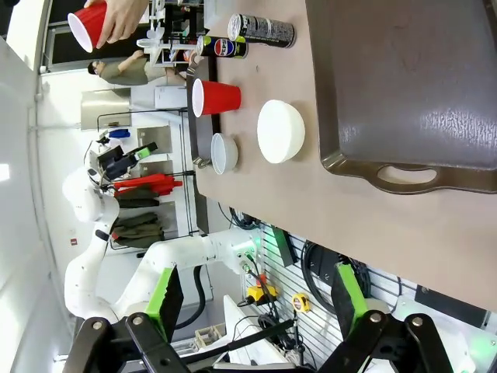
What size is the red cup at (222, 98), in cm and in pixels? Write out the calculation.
Actual size ≈ 12.5 cm
Edge pixels: (192, 98), (241, 98)
Apparent size = 241 - 192 = 49 px
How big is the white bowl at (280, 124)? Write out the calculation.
Actual size ≈ 10.4 cm
Edge pixels: (281, 101), (281, 162)
Apparent size = 162 - 101 = 61 px
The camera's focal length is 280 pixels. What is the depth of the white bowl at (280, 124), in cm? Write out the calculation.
Distance = focal length * actual size / apparent size = 280 * 10.4 / 61 = 47.7 cm
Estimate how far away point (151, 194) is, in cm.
431.0
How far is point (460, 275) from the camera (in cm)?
24.7
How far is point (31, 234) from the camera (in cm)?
295.2
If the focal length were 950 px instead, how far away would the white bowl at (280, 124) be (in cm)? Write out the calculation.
Distance = focal length * actual size / apparent size = 950 * 10.4 / 61 = 162.0 cm
